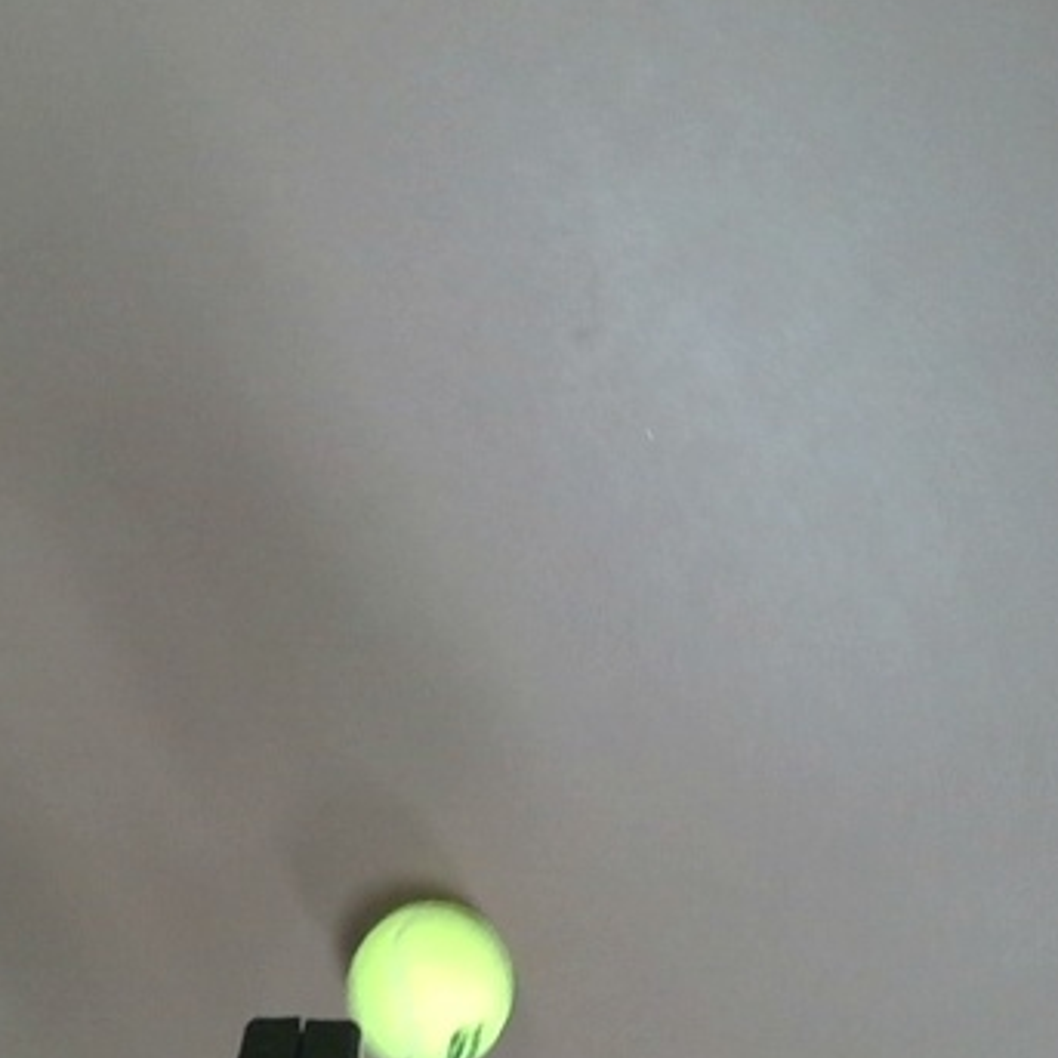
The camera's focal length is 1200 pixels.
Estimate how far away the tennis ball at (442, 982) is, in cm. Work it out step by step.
True span ≈ 6.2 cm
Opposite edges: (347, 982), (513, 982)
Apparent span = 513 - 347 = 166 px
Depth = focal length * true span / apparent span = 1200 * 6.2 / 166 = 44.8 cm
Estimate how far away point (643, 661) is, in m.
0.446
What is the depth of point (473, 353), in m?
0.425
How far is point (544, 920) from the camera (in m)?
0.476
